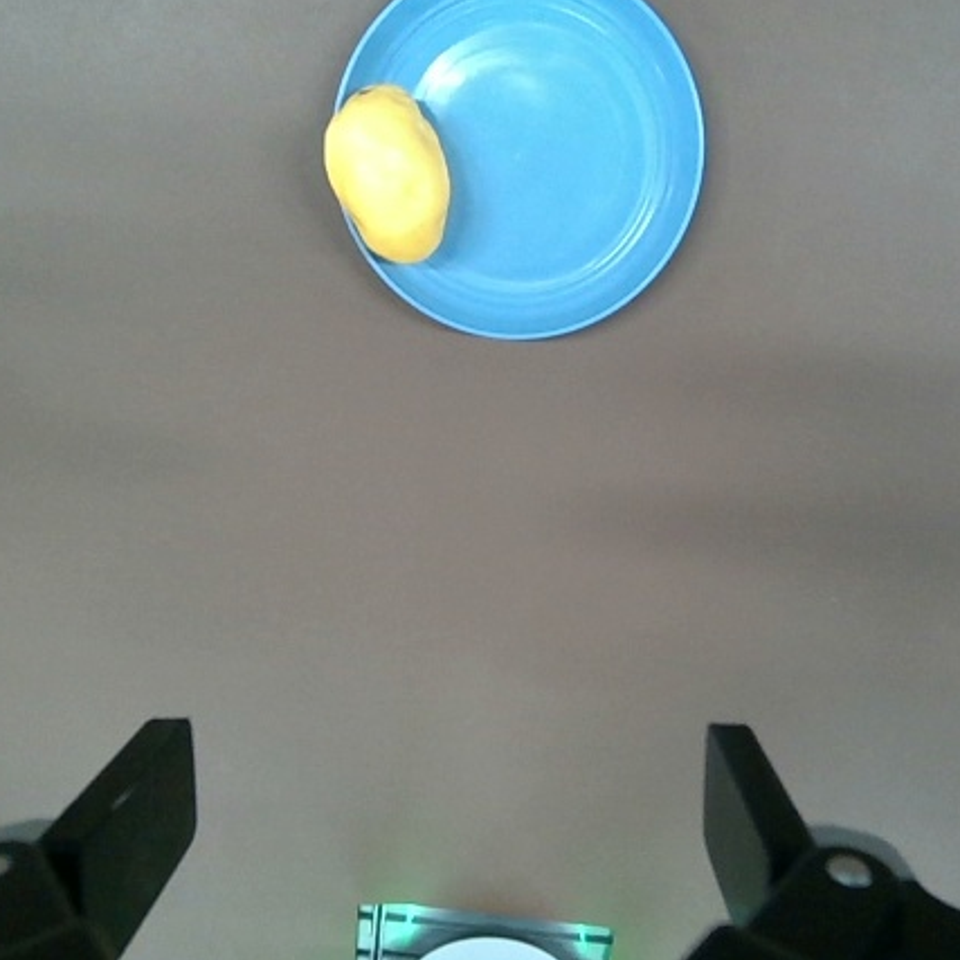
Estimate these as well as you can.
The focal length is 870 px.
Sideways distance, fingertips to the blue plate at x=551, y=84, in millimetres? 33 millimetres to the right
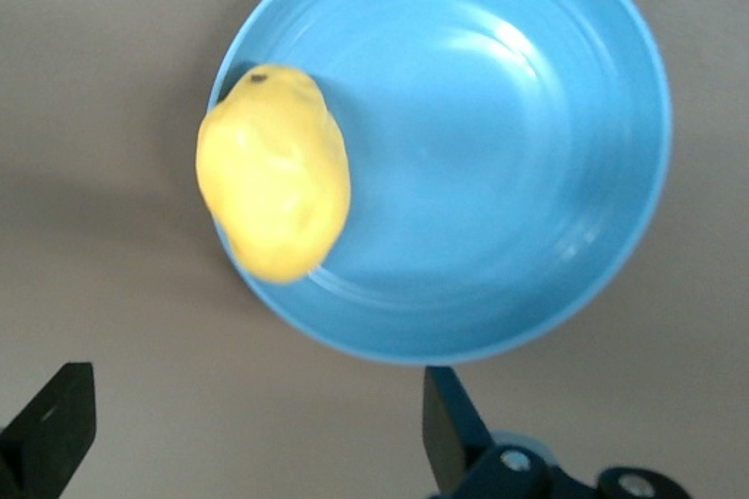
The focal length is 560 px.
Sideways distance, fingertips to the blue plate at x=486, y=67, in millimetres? 95 millimetres to the right
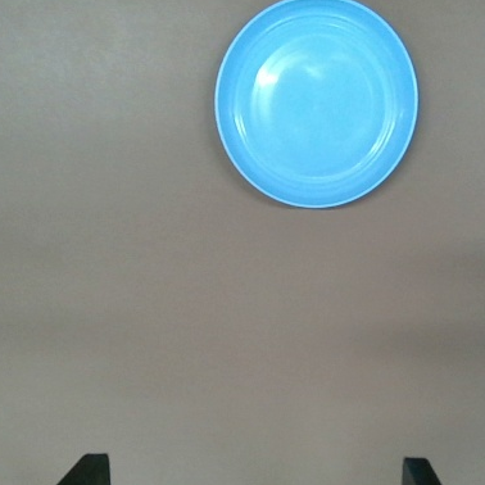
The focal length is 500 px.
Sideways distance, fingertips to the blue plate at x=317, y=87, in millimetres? 39 millimetres to the right
